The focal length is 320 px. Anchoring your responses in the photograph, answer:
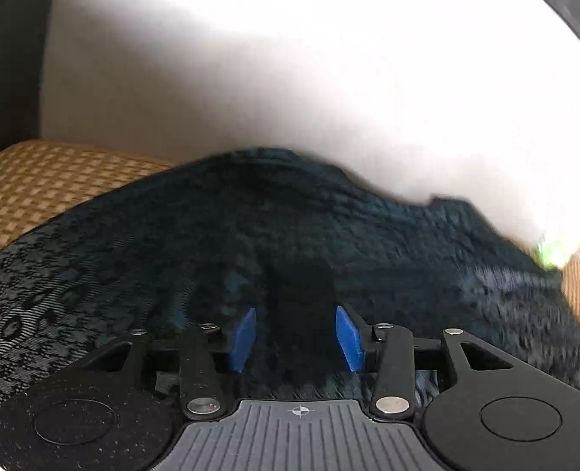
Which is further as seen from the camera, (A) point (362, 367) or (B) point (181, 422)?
(A) point (362, 367)

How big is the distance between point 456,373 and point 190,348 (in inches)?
2.82

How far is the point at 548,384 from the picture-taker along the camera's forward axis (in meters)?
0.052

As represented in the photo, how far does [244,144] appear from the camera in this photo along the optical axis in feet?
1.080

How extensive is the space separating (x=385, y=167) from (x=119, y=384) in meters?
0.338

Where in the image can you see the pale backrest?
[285,52]

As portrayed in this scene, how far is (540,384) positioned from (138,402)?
0.093 meters

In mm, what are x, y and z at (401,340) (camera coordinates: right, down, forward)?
(33, 31, 87)

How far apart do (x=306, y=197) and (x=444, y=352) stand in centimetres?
22.4

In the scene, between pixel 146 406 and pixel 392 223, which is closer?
pixel 146 406

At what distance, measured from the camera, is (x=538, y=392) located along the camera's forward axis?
0.165 feet

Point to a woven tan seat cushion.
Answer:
(28, 185)

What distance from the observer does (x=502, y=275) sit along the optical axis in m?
0.281

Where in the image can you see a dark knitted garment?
(156, 254)

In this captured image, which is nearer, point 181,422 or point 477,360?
point 181,422

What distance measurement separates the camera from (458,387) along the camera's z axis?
0.196 ft

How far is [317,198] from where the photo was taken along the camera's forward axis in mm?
291

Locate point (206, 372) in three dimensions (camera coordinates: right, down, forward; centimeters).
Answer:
(-2.1, 3.4, 7.2)

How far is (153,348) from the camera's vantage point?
0.273 ft

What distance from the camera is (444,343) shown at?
84 millimetres
